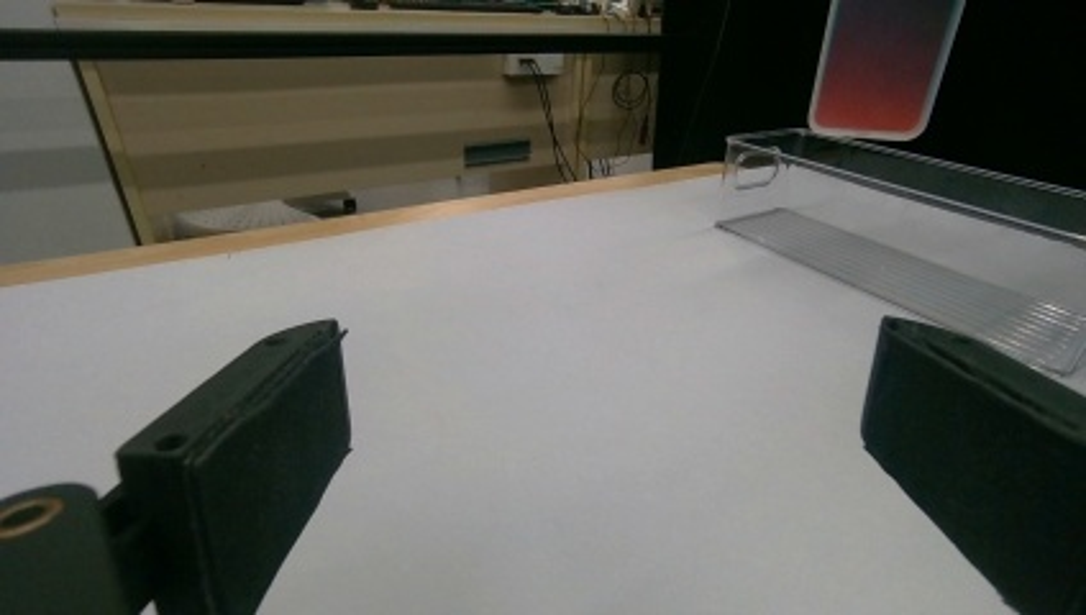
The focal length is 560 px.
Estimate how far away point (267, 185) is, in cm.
131.3
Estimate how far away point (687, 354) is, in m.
0.297
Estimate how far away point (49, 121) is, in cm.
104.3
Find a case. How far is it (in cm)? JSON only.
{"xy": [884, 70], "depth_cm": 36.3}
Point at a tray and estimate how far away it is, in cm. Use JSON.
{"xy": [895, 257], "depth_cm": 38.7}
